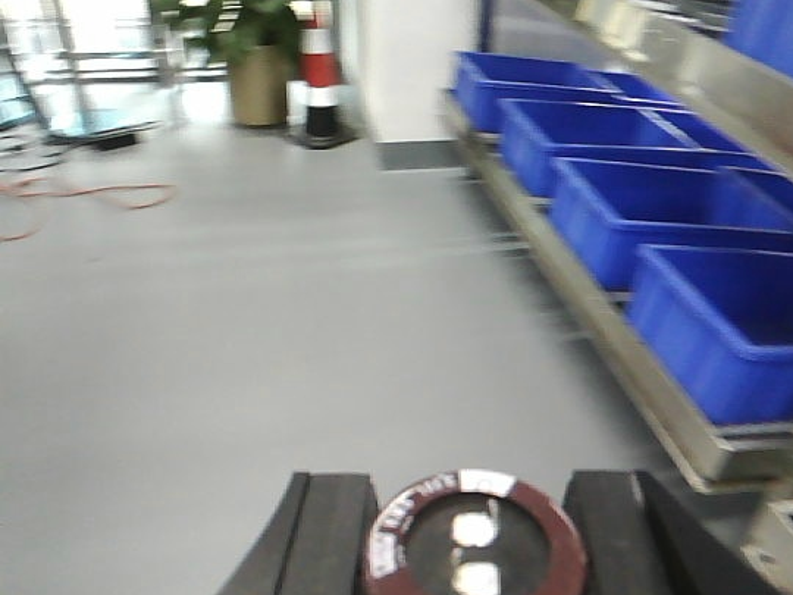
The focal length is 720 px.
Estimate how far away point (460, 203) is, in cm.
245.0
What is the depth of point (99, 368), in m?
1.69
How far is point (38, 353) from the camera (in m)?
1.71
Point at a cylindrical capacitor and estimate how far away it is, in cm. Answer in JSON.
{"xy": [475, 570], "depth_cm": 10.6}
